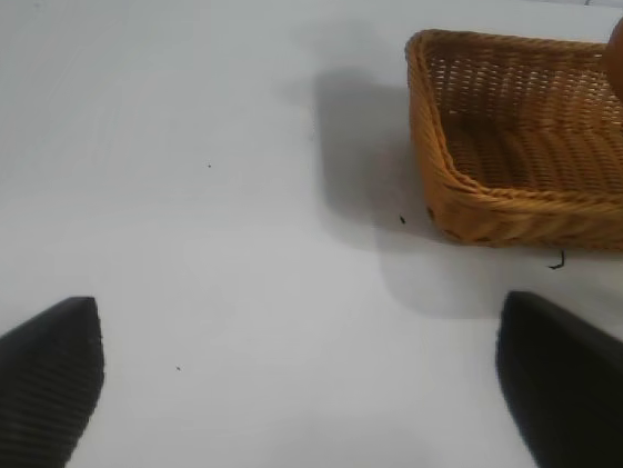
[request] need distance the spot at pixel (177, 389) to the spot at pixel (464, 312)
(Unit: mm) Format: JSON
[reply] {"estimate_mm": 206}
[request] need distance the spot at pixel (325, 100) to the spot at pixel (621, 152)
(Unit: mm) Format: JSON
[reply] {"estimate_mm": 275}
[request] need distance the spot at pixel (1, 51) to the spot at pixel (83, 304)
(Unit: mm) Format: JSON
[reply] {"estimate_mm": 514}
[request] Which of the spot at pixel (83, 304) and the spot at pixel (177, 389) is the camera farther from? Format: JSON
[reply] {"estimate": "spot at pixel (177, 389)"}
